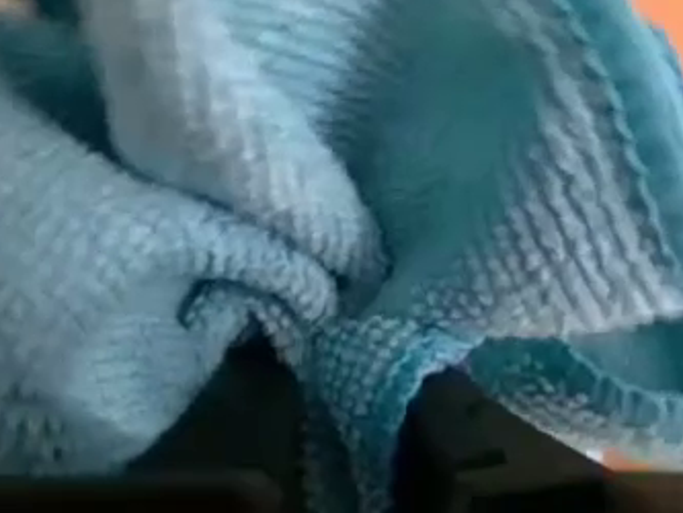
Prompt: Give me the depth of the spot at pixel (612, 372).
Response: 109 millimeters

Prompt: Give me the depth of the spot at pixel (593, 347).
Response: 108 millimeters

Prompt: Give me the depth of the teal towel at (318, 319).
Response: 91 millimeters

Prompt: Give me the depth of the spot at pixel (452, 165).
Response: 92 millimeters

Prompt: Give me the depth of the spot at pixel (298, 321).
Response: 90 millimeters

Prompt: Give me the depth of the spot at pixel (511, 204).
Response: 89 millimeters

